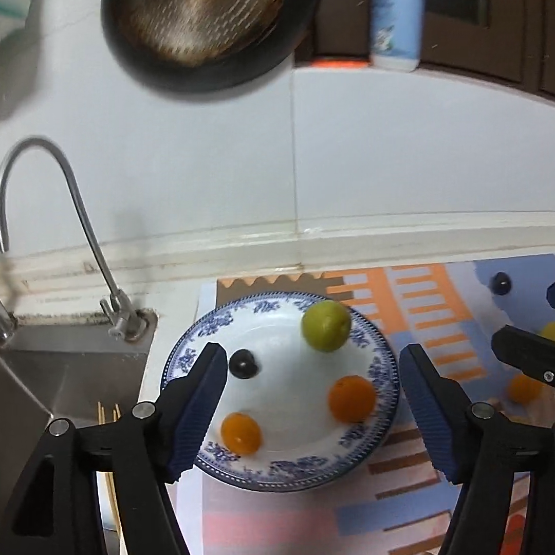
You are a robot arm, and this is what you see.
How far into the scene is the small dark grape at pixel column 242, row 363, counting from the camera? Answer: 271 millimetres
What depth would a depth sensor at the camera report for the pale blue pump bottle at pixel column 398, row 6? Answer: 250 millimetres
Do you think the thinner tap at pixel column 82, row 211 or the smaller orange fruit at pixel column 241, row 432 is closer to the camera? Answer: the smaller orange fruit
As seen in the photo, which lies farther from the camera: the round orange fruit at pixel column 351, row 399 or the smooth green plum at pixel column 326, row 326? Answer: the smooth green plum
